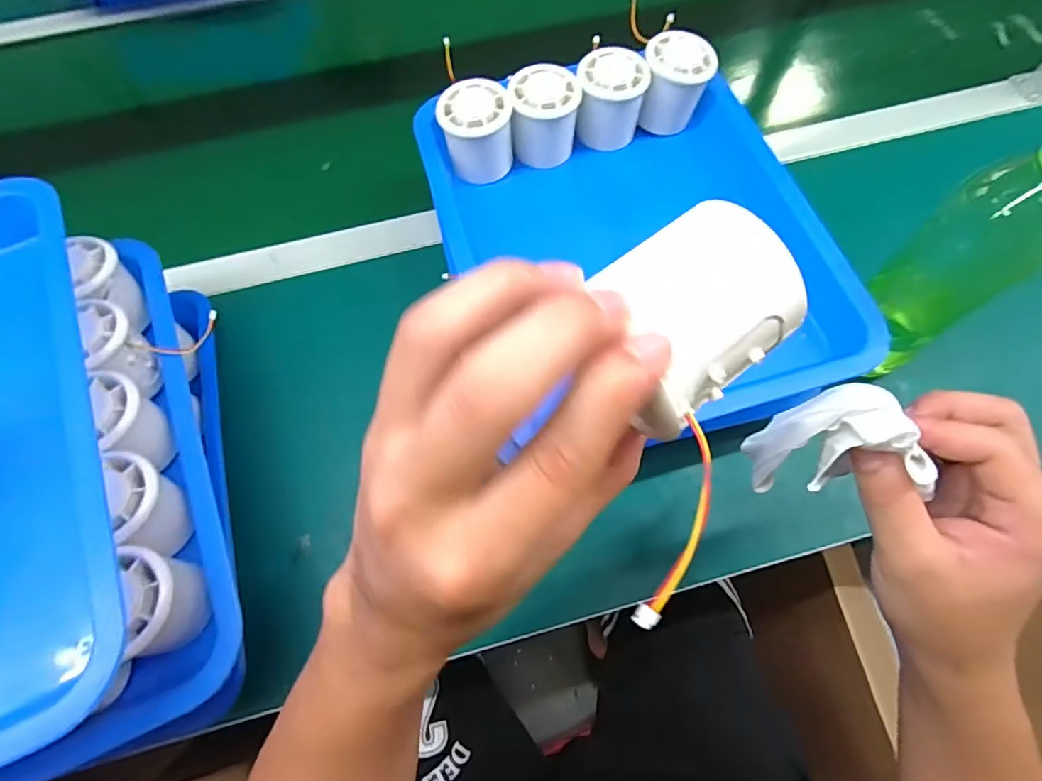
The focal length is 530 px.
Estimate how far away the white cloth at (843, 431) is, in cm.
24.4
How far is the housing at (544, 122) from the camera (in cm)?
43.4
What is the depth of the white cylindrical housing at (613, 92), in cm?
44.2
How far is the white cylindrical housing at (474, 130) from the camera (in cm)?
42.2
